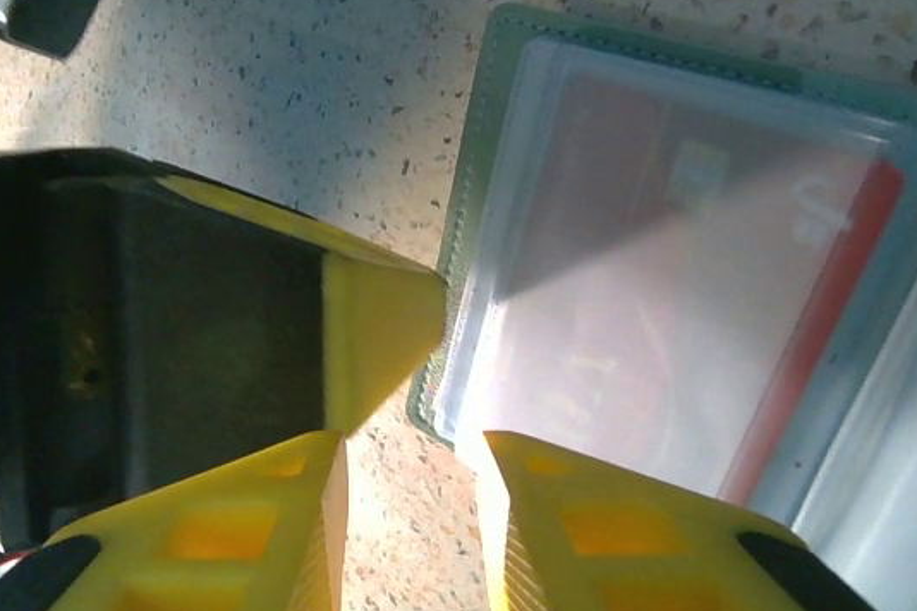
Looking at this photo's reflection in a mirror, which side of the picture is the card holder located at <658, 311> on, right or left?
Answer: left
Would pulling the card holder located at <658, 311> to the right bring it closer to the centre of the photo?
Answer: no
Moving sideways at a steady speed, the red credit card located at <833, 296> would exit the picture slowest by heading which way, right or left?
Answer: left
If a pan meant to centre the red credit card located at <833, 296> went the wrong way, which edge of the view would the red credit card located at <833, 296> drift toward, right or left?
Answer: right
